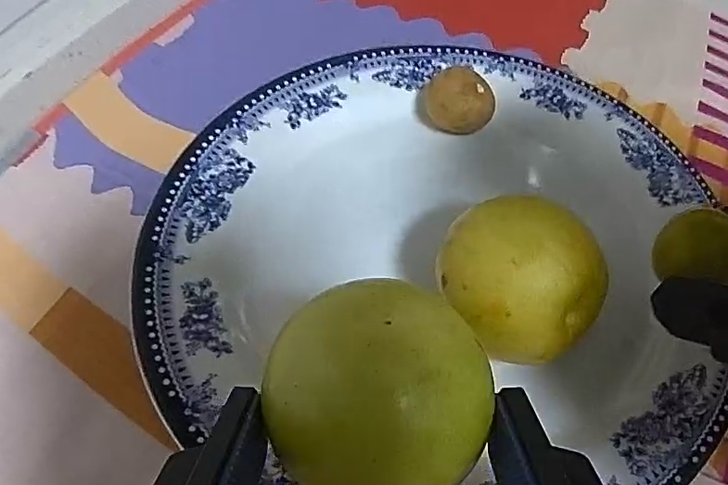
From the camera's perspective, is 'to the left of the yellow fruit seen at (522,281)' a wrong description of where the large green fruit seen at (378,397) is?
no
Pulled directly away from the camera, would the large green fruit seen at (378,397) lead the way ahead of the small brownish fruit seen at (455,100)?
no
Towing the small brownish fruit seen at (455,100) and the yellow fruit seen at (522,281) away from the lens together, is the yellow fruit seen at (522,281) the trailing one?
yes
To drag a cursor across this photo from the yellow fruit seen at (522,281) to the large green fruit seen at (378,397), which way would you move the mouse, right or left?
left
